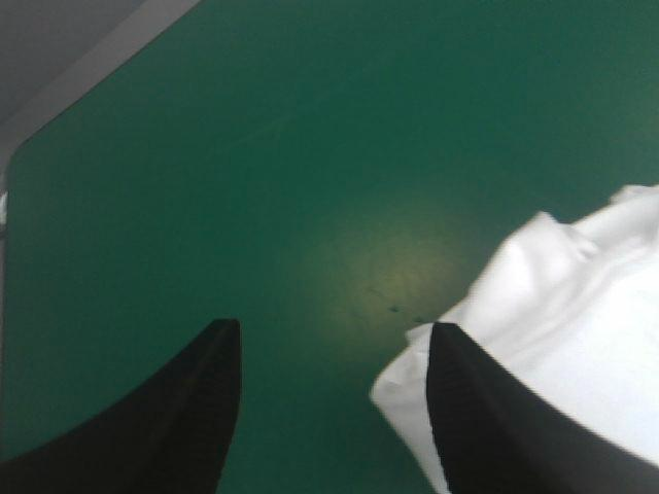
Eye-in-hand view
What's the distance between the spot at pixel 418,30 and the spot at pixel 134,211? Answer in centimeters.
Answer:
The spot at pixel 418,30 and the spot at pixel 134,211 sit about 23.3 cm from each other.
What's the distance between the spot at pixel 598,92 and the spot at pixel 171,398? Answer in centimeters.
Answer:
The spot at pixel 598,92 and the spot at pixel 171,398 sit about 24.0 cm from each other.
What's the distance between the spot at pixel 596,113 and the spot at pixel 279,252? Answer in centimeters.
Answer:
The spot at pixel 596,113 and the spot at pixel 279,252 sit about 17.9 cm from each other.
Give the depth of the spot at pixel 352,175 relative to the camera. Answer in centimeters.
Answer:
From the viewpoint of this photo, the spot at pixel 352,175 is 29.3 cm away.
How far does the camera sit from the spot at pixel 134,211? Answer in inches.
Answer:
The distance from the camera to the spot at pixel 134,211 is 14.7 in.
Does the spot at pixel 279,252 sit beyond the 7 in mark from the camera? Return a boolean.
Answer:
true
